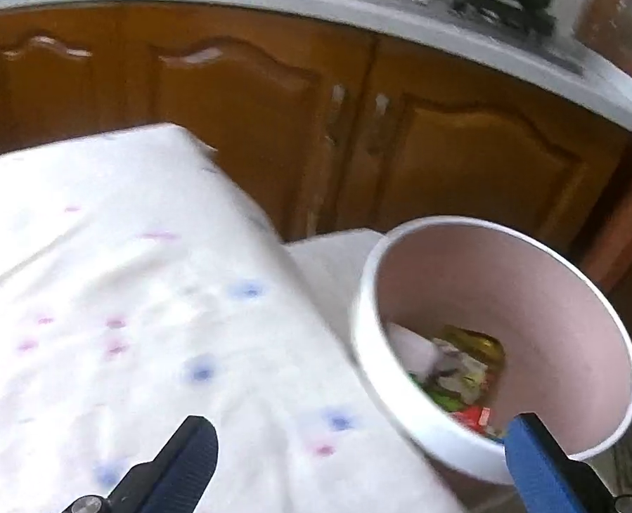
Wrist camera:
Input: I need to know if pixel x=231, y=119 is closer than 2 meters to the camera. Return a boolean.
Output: true
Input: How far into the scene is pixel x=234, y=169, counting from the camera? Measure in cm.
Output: That's 79.3 centimeters.
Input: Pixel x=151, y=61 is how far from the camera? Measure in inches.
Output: Maybe 26.9 inches.
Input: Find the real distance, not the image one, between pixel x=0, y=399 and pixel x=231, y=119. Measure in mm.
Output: 634 millimeters or so.
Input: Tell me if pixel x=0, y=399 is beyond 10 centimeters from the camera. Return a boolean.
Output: true
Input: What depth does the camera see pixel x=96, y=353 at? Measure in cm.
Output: Roughly 21.0 centimeters.
